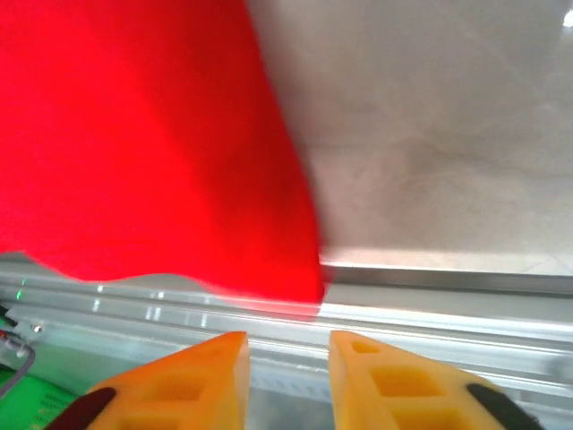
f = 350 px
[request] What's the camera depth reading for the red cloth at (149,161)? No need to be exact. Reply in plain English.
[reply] The distance from the camera to the red cloth comes out to 3in.
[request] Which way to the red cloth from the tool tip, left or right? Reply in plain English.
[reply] Relative to my fingers, the red cloth is on my left.
